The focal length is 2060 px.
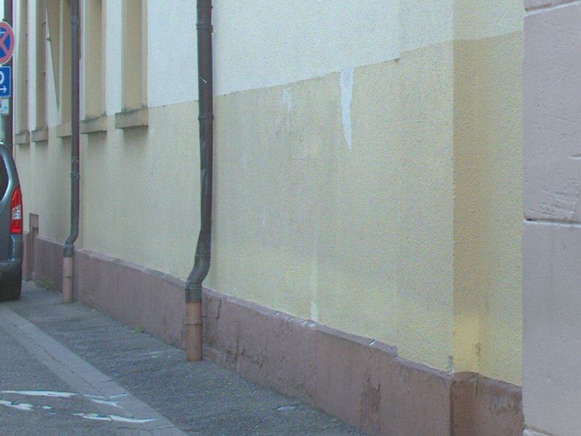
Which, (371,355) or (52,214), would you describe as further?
(52,214)

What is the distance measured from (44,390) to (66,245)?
11.7 meters

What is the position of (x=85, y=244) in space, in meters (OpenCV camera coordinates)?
(-2.12, 0.27, 21.44)

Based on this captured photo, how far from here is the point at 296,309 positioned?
463 inches

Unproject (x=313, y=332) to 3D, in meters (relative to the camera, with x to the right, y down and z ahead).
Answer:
(0.12, 0.61, 11.06)

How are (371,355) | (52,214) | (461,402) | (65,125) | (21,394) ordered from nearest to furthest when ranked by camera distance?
(461,402) → (371,355) → (21,394) → (65,125) → (52,214)

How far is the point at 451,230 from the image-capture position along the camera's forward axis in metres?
8.16

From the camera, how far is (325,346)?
10.7 m

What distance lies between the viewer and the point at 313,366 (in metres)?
11.0

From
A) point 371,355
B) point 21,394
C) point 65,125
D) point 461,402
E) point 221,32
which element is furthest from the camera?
point 65,125

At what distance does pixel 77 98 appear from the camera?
23.5 meters

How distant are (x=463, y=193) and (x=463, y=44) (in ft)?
1.91

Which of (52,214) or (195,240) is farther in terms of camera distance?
(52,214)

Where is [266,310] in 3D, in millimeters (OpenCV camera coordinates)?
(-141, 554, 12485)

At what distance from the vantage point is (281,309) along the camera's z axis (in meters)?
12.2

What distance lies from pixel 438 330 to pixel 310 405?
9.20 ft

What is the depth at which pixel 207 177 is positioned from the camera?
14.8 metres

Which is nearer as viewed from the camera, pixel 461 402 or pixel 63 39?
pixel 461 402

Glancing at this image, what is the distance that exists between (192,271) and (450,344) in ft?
24.4

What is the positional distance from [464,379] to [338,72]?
2976 mm

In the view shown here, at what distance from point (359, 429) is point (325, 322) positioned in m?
1.06

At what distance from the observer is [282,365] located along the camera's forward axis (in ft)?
39.1

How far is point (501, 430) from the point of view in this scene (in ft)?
25.4
